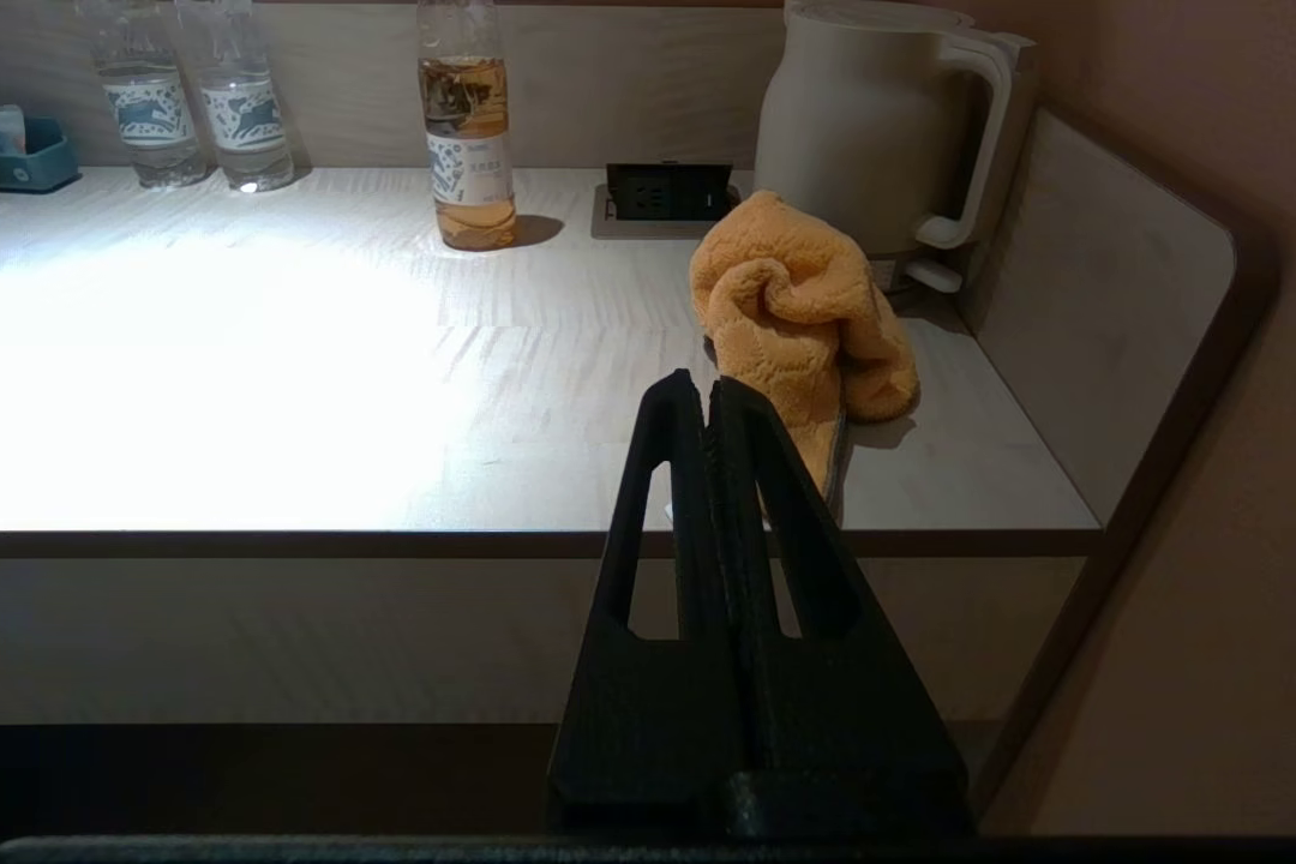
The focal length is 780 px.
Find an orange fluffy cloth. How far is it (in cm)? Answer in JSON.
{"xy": [804, 328], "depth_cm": 41.2}
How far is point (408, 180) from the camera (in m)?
0.765
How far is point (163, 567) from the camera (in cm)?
39.0
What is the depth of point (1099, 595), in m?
0.429
